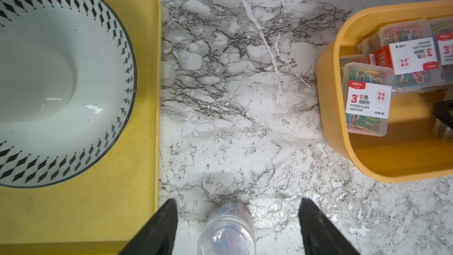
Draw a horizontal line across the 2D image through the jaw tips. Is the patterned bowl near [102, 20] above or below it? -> Above.
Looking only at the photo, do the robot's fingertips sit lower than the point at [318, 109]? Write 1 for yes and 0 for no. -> 1.
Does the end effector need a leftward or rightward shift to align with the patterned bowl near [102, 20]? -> Left.
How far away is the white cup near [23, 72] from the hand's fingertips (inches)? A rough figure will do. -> 8 in.
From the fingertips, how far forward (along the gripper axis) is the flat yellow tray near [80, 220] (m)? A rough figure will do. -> 0.07 m.
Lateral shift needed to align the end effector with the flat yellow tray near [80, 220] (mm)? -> 183 mm left.
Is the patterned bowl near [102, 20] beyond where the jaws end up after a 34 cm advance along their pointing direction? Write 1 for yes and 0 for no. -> 0
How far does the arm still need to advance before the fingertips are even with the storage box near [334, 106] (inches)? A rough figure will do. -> 4 in.
